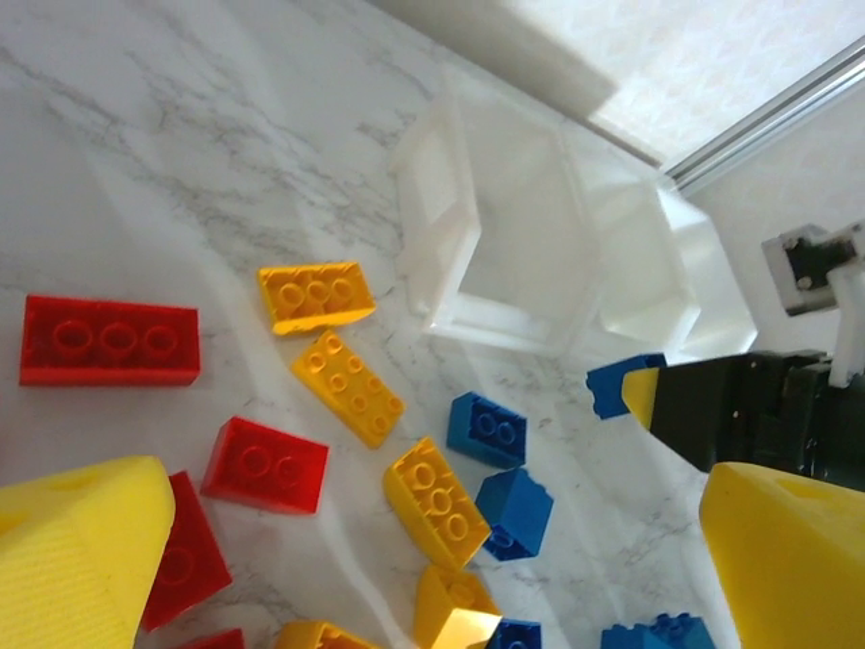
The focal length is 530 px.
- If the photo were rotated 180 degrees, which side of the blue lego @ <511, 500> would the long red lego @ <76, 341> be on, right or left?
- right
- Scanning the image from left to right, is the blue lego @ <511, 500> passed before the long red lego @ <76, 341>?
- no
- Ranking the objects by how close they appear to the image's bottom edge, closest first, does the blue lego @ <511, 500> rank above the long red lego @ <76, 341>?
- yes
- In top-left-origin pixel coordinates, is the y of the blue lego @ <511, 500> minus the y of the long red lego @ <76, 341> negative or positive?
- positive
